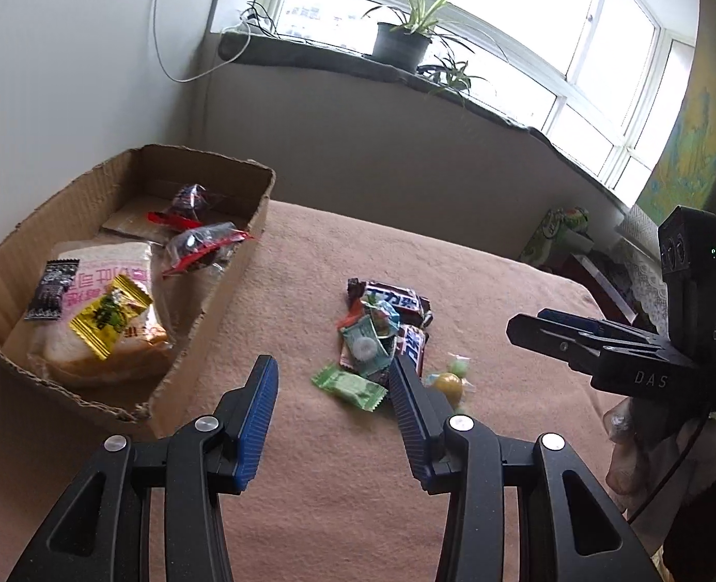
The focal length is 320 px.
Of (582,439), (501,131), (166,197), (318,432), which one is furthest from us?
(501,131)

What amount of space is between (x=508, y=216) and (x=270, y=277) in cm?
90.0

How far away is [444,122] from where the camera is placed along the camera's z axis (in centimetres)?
70.1

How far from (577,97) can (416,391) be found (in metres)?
2.108

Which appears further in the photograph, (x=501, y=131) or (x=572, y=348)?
(x=501, y=131)

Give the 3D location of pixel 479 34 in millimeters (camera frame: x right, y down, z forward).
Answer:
(622, -1224, 1080)

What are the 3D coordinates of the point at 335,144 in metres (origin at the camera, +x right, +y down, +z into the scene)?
(-0.052, -0.355, 0.717)

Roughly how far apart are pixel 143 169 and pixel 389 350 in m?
0.312

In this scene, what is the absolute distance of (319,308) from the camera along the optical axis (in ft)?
0.862

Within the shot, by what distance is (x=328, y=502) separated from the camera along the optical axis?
0.497 ft

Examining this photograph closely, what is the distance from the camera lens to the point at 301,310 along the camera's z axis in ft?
0.836

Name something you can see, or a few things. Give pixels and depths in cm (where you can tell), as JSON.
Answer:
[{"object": "bagged bread slice", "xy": [134, 258], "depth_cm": 17.8}, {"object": "green wrapped candy", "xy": [348, 386], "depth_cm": 21.0}, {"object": "yellow packet", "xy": [110, 315], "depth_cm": 12.7}, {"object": "potted plant", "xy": [400, 44], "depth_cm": 60.4}, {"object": "cardboard box", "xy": [216, 300]}, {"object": "black packet", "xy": [53, 289]}]

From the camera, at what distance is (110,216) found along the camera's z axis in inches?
9.45

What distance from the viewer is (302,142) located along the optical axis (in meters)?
0.704

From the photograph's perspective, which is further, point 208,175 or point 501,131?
point 501,131

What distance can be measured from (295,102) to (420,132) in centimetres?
31.5

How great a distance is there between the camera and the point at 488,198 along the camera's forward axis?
87.6 cm

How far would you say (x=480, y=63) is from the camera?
1.205m
